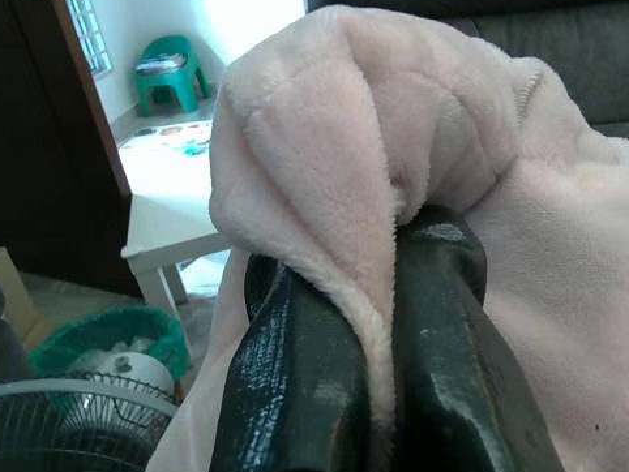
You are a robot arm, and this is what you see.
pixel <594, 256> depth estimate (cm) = 9.5
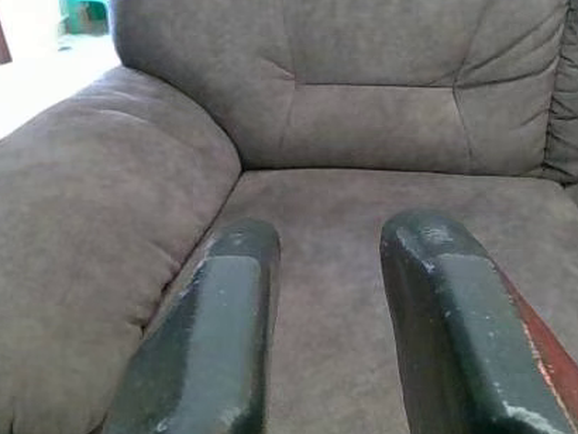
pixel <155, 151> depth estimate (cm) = 69.5
